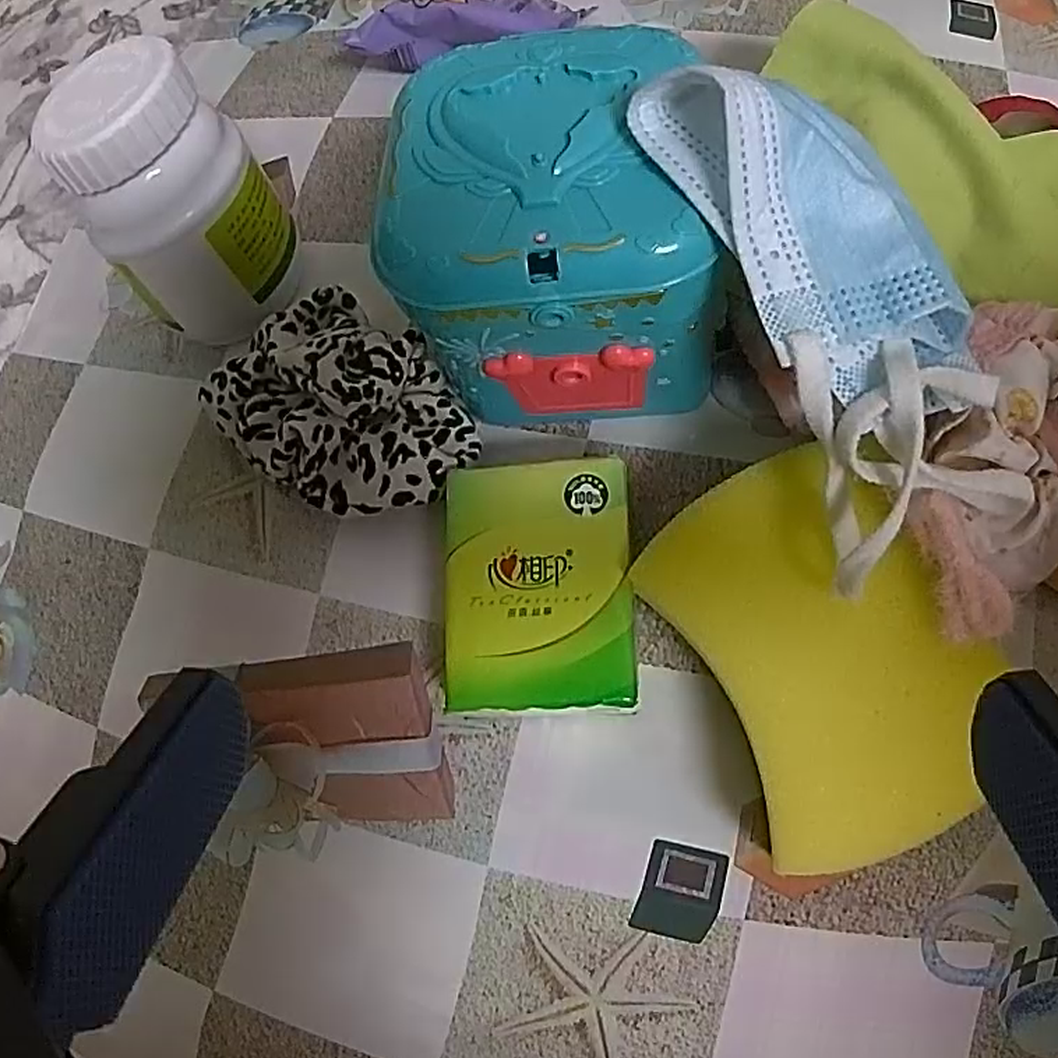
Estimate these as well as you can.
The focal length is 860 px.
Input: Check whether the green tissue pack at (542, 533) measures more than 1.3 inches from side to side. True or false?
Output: True.
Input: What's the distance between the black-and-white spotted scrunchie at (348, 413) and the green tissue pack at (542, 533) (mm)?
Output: Around 63 millimetres.
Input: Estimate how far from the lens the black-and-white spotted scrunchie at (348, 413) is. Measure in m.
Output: Its depth is about 0.226 metres.
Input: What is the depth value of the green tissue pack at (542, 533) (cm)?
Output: The camera is 21.3 centimetres from the green tissue pack at (542, 533).
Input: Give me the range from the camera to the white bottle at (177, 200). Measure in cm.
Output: The depth is 22.2 centimetres.
